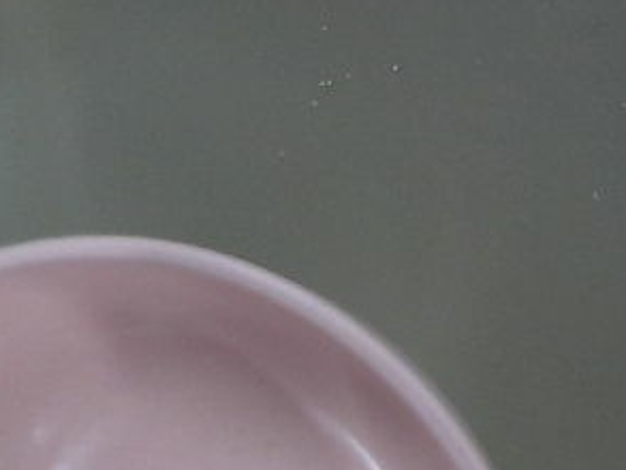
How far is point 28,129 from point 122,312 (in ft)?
0.799

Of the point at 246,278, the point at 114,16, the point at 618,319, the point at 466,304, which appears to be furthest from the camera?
the point at 114,16

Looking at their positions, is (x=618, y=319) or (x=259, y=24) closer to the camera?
(x=618, y=319)

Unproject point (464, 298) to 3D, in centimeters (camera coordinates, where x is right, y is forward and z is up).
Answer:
(5.1, 33.5, -2.2)

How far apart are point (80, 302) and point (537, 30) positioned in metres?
0.192

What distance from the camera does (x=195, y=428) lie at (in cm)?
20.2

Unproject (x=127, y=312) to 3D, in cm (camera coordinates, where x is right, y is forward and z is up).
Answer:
(-3.4, 19.5, -1.4)

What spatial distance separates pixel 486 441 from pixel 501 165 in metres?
0.091

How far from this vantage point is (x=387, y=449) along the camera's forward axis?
7.88 inches

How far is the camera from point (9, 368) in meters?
0.199

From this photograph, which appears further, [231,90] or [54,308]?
[231,90]

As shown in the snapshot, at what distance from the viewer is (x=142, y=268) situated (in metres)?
0.188

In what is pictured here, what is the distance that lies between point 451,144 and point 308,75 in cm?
6.1

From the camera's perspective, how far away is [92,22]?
0.404 m

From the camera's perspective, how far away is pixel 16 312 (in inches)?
7.62

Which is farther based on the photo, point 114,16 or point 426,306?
point 114,16

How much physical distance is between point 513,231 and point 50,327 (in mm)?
175

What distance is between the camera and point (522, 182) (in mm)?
325

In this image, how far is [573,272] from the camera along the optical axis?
0.317 meters

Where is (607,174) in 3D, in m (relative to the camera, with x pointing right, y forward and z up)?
(0.095, 0.312, 0.019)

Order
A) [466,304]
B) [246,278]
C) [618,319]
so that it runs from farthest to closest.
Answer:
[466,304] > [618,319] > [246,278]

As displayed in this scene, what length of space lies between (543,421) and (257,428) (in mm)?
150

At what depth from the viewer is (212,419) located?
0.662 feet
